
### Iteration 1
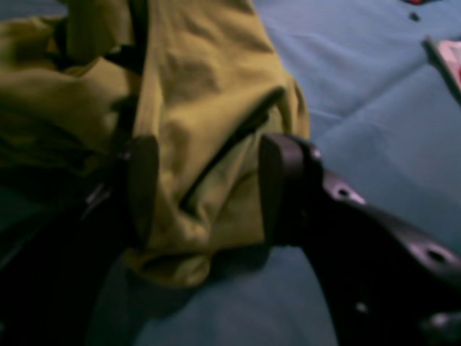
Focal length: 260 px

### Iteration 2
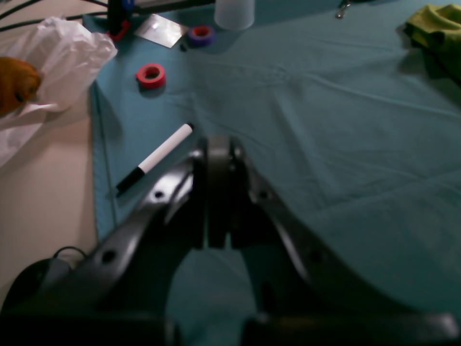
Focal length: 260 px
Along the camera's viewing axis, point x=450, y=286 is 30.2 cm out.
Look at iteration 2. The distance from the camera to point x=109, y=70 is 46.4 cm.
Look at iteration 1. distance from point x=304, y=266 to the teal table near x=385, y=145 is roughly 14.8 cm
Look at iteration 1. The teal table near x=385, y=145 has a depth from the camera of 25.3 cm.
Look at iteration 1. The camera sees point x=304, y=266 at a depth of 18.5 cm.
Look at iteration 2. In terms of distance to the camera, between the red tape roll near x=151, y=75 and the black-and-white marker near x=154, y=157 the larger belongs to the red tape roll.
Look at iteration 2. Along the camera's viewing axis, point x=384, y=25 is 54.8 cm out.
